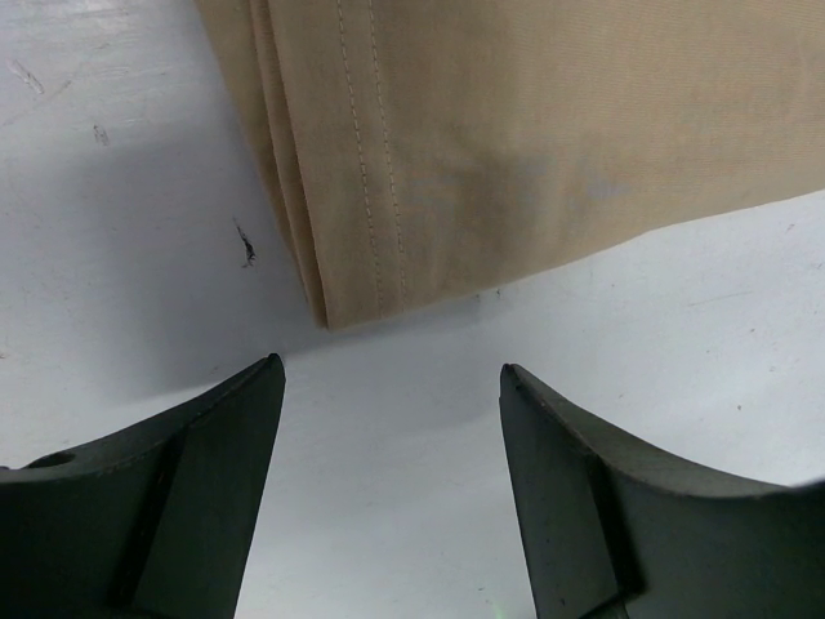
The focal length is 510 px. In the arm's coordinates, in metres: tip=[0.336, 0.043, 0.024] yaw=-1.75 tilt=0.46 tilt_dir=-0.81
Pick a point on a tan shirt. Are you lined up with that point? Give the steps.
Tan shirt: at (554, 129)
Going straight down, the gripper lands at: (378, 344)
Offset right in the image: about 0.046 m
Offset up in the image: about 0.066 m
Image right, in the arm's axes = (cos(yaw), sin(yaw)) = (cos(-1.75), sin(-1.75)) = (-0.178, -0.984)
Image up, in the arm's axes = (-sin(yaw), cos(yaw)) = (0.984, -0.178)
Move = offset right * image right + offset up * image up = 0.046 * (-0.178, -0.984) + 0.066 * (0.984, -0.178) = (0.057, -0.057) m
New position = tip + move = (0.336, 0.043) + (0.057, -0.057) = (0.393, -0.014) m
Distance to move = sqrt(0.057^2 + (-0.057)^2) = 0.081 m
Lined up (within 0.02 m)? 0.081 >= 0.02, so no
